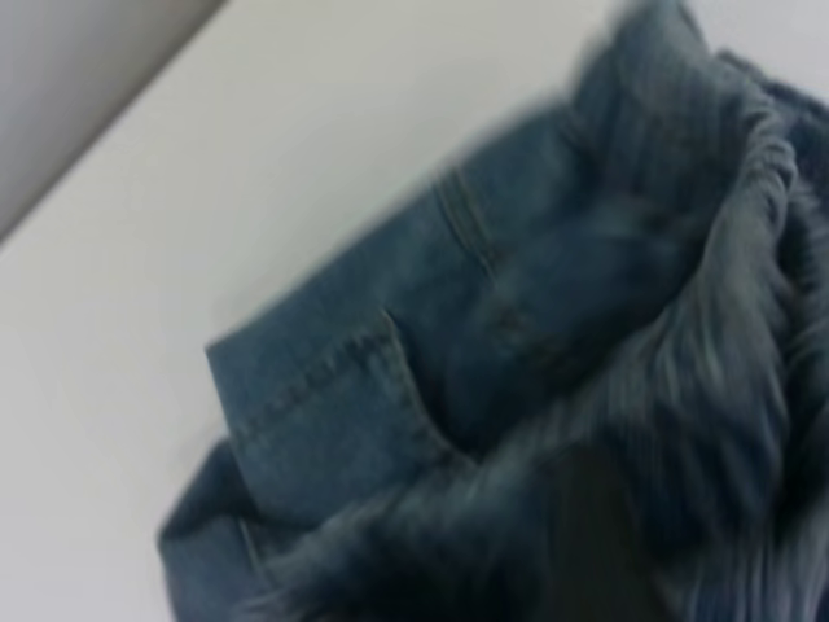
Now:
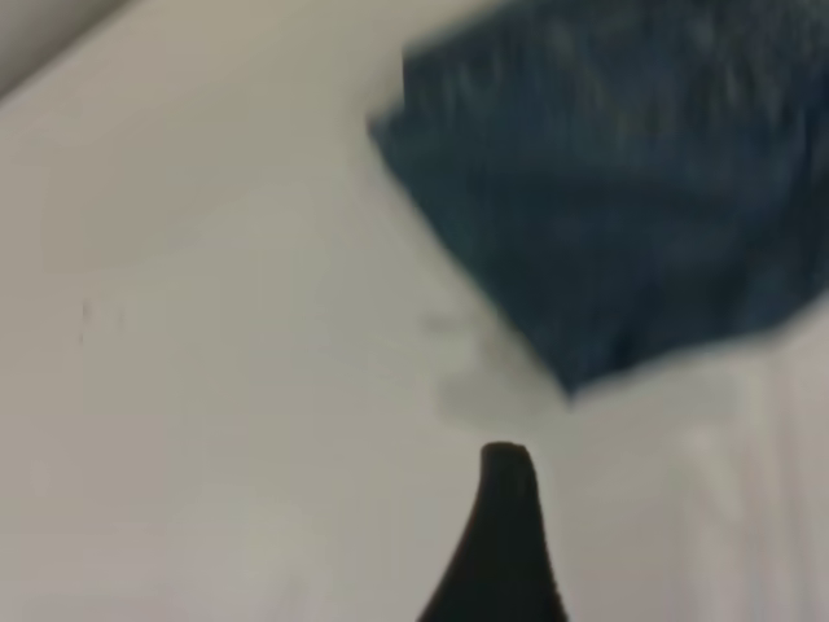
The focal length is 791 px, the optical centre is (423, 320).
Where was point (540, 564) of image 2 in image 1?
on the gripper
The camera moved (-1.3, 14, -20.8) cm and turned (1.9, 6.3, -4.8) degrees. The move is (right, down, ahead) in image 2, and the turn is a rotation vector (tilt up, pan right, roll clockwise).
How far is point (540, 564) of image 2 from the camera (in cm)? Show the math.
Same point in image 1: it moves with the camera, so can't triangulate
Estimated depth ≈ 9.2 cm
